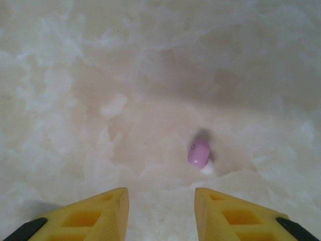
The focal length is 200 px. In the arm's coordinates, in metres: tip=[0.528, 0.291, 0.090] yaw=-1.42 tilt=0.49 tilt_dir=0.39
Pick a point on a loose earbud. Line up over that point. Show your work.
Loose earbud: at (199, 152)
Where the gripper would land: (171, 166)
Gap right in the image ≈ 0.021 m
Gap up in the image ≈ 0.013 m
Image right, in the arm's axes = (cos(yaw), sin(yaw)) = (cos(-1.42), sin(-1.42)) = (0.150, -0.989)
Image up, in the arm's axes = (-sin(yaw), cos(yaw)) = (0.989, 0.150)
Move = gap right * image right + gap up * image up = 0.021 * (0.150, -0.989) + 0.013 * (0.989, 0.150) = (0.016, -0.019) m
Target = tip + move = (0.528, 0.291) + (0.016, -0.019) = (0.544, 0.272) m
Distance to move = sqrt(0.016^2 + (-0.019)^2) = 0.025 m
Lined up before the move (within 0.02 m)? 0.025 >= 0.02, so no
